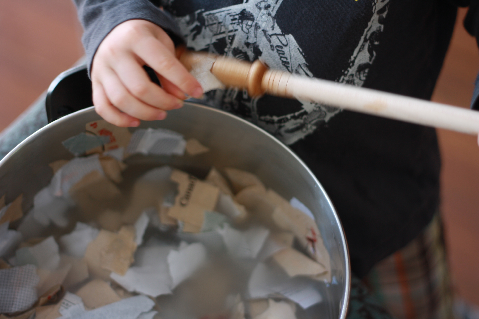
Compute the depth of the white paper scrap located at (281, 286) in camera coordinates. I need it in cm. Around 28.7 centimeters
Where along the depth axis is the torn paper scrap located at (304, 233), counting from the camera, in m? Around 0.293 meters
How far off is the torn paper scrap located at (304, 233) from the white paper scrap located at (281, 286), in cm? Around 3.6 centimeters
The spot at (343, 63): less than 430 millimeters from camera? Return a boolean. True
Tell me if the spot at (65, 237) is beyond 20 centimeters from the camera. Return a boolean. True
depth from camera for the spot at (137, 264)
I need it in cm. Around 29.0 centimeters
